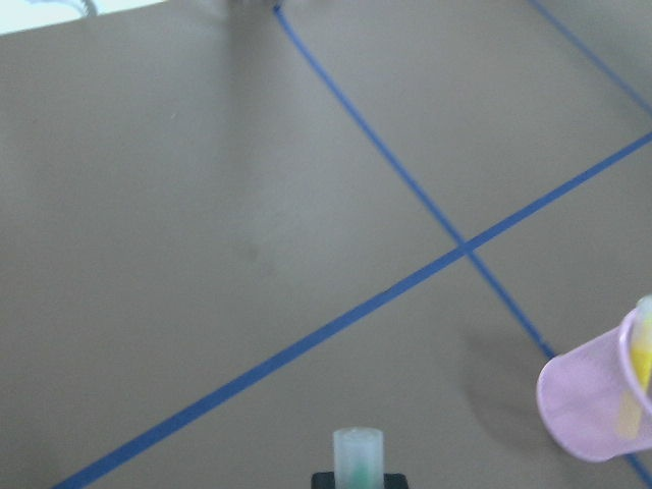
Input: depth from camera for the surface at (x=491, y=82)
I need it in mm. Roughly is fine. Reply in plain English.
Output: The surface at (x=491, y=82) sits about 662 millimeters away.
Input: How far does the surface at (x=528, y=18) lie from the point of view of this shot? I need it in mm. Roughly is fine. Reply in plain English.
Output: 771 millimeters or so.
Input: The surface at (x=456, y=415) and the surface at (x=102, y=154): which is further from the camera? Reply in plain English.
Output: The surface at (x=102, y=154) is further.
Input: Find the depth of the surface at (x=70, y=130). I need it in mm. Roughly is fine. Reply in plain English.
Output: About 469 millimeters.
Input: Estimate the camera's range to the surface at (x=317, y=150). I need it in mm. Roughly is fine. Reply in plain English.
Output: I'd say 543 millimeters.
